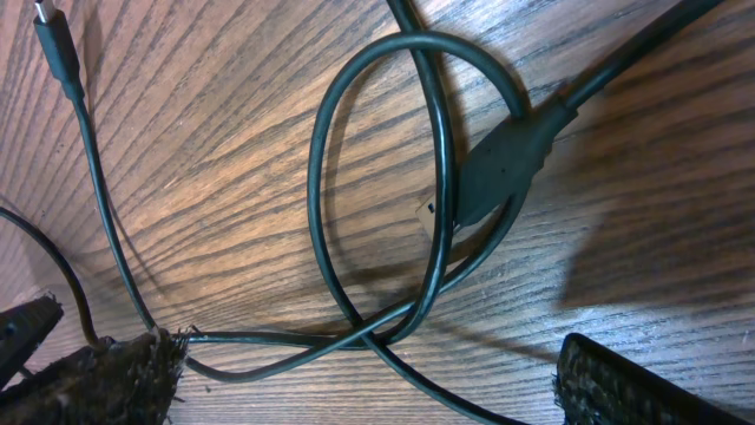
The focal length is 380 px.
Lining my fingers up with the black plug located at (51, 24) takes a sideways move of 4.7 in to the left.
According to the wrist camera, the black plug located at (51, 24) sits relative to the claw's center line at 3.0 in up.
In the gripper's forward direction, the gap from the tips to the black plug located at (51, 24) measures 3.2 in.
